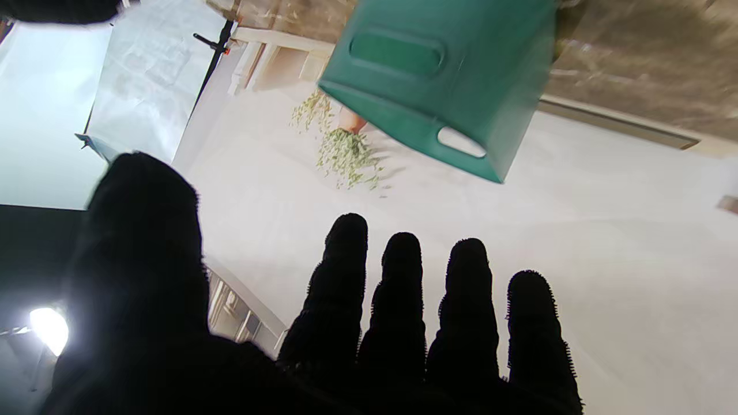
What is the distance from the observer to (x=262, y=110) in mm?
875

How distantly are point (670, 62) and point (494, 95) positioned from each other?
0.609 feet

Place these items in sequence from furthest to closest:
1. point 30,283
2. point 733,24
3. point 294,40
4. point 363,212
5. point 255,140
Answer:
point 30,283
point 255,140
point 294,40
point 363,212
point 733,24

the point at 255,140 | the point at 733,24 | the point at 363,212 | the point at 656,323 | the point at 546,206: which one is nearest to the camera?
the point at 733,24

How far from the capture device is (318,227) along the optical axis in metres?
0.736

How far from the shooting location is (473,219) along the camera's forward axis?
1.850ft

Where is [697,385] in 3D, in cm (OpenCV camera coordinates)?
(40.2, 21.5, 38.0)

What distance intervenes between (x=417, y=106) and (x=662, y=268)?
1.448ft

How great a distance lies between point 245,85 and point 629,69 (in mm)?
917

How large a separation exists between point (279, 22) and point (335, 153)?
0.307 meters

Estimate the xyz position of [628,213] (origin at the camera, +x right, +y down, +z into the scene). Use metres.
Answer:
(0.368, 0.001, 0.452)

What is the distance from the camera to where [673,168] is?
0.431 meters

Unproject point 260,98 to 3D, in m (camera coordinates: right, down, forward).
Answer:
(-0.318, -0.321, 0.884)

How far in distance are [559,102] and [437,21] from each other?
323 mm

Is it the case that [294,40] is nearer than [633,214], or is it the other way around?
[633,214]

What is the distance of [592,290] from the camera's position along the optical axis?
45.8cm

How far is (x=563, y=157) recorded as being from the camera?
0.502m

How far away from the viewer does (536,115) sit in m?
0.526

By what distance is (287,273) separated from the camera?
2.519 feet

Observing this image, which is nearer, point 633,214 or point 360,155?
point 633,214

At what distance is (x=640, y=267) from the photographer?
0.435m

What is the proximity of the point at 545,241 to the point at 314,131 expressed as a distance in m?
0.550

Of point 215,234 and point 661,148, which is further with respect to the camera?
point 215,234
